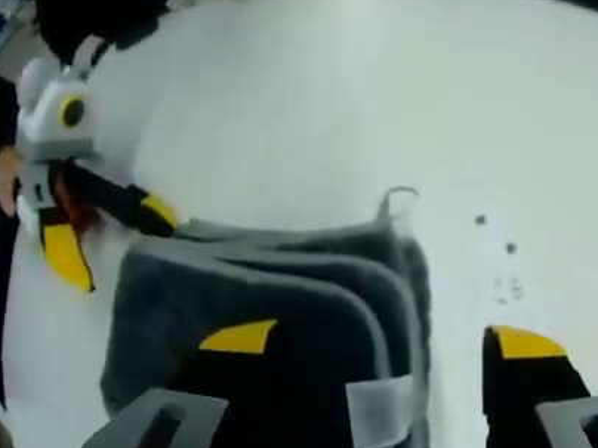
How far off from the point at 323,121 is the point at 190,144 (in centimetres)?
13.8

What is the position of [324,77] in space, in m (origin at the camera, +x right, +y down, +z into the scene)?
(0.023, -0.156, 0.310)

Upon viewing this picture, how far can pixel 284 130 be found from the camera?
0.936 feet

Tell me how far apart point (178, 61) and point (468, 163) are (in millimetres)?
398

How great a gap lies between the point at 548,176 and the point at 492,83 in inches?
5.11

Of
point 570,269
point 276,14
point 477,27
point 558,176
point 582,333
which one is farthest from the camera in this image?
point 276,14

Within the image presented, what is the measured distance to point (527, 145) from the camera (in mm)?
230

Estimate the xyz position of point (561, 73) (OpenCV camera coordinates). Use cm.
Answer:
(32.9, -19.1, 26.2)

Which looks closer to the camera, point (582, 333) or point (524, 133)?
point (582, 333)

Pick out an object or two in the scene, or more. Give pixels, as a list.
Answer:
- folded towel (267, 327)

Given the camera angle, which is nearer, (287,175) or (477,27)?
(287,175)

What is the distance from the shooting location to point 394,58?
30.9 centimetres

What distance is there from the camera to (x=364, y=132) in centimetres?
26.8

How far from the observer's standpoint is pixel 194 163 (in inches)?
11.37

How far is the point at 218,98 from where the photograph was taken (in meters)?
0.326

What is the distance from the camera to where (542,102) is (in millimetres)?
247

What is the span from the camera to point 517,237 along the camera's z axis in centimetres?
20.0

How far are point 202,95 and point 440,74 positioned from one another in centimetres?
27.3
